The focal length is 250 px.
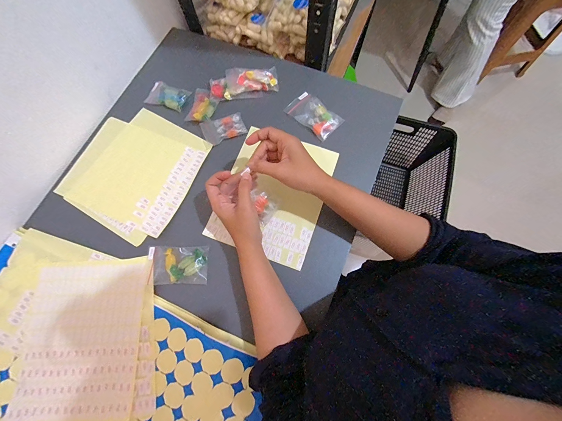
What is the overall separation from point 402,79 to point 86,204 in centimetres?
192.0

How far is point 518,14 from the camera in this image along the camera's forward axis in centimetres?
133.2

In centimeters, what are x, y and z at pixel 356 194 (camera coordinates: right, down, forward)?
(10.1, -2.2, 33.0)

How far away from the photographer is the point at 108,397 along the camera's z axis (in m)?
0.33

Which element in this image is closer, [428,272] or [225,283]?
[428,272]

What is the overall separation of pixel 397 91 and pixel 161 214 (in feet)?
5.96

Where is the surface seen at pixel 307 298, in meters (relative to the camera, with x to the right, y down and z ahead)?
(0.038, 0.126, 0.356)

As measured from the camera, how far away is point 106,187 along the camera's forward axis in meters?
0.42

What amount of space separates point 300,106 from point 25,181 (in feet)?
1.55

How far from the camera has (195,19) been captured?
1.664 ft

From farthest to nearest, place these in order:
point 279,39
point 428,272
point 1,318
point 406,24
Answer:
point 406,24, point 279,39, point 1,318, point 428,272

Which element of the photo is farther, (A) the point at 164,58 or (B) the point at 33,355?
(A) the point at 164,58

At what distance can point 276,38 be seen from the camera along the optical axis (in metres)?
0.50

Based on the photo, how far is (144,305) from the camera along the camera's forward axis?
1.181ft

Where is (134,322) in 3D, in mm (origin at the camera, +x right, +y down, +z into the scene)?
(-210, 161, 354)

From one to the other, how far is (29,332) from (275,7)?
68.7 centimetres

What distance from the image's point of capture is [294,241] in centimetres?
38.8

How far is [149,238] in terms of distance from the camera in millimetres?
392

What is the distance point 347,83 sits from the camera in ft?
1.55

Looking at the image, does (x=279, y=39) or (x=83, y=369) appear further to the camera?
(x=279, y=39)

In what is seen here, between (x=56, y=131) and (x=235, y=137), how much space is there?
0.30 m

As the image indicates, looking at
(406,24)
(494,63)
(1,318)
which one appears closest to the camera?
(1,318)

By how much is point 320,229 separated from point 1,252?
1.643ft
